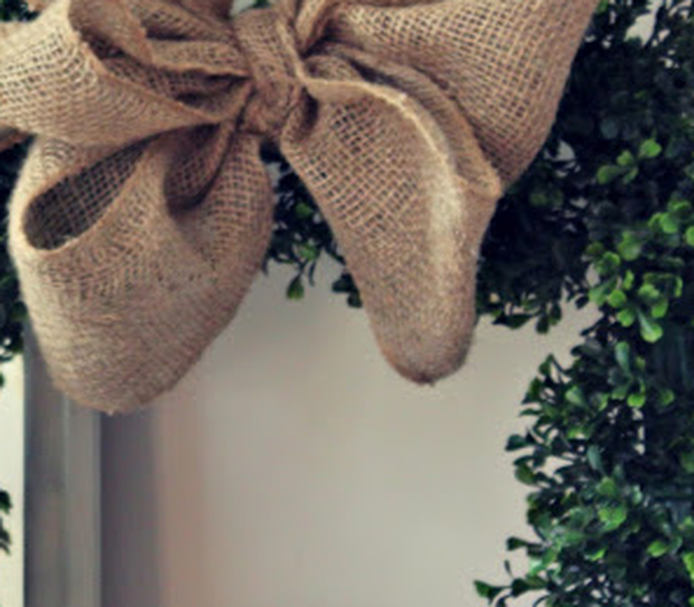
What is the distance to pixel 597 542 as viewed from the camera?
3.36 ft

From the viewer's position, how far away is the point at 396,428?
118 centimetres

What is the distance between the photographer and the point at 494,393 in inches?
46.6

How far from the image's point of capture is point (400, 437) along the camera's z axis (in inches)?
46.5

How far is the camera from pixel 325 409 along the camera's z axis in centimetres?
119

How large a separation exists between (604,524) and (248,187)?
0.27 metres

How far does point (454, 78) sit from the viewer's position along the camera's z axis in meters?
1.00

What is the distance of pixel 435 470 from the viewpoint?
118 centimetres

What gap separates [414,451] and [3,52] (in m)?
0.39

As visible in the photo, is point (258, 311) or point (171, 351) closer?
point (171, 351)

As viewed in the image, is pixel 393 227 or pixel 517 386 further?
pixel 517 386

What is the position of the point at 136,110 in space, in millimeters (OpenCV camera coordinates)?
(-106, -97, 947)

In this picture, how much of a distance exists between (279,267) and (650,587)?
12.7 inches

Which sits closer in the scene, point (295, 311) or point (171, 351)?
point (171, 351)

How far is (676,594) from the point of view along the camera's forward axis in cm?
102

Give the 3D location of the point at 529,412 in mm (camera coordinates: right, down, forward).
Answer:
(104, 62, 1067)

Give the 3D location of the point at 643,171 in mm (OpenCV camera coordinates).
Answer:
(166, -74, 1062)

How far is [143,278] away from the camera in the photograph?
959mm

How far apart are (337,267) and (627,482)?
254mm

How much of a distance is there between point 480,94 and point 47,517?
383mm

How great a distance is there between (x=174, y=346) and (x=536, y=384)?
0.21 m
